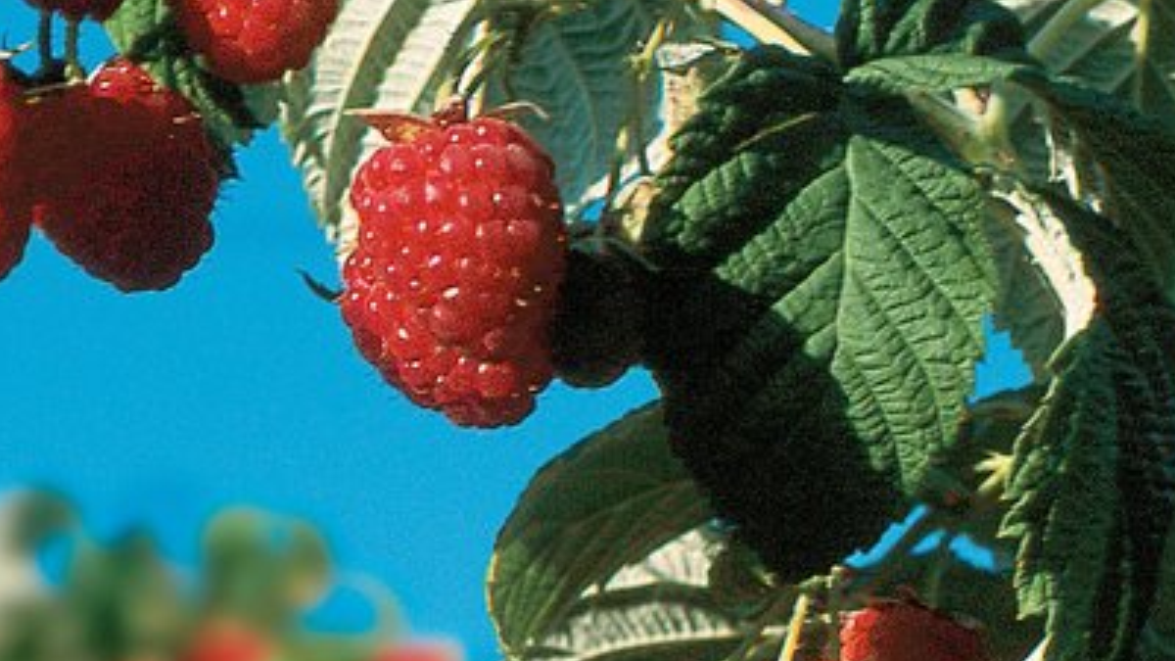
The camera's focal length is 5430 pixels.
Does a 2.9 centimetres opening suffice to grasp the raspberry at pixel x=456, y=265 across its width? Write 1 for yes and 0 for no.
1
